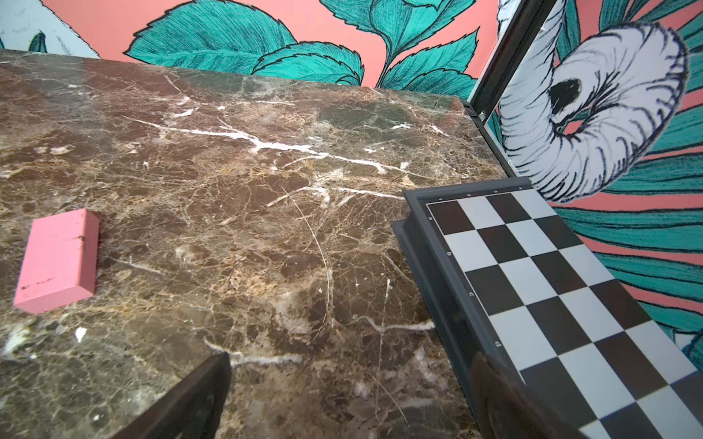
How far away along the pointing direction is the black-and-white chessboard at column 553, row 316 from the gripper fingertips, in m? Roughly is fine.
0.05 m

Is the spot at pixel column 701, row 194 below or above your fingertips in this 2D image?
Above

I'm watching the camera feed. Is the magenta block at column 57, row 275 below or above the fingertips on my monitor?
Above

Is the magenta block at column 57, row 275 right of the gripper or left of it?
Left

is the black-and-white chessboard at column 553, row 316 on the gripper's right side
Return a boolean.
True

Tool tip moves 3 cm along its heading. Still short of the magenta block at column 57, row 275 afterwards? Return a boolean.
True

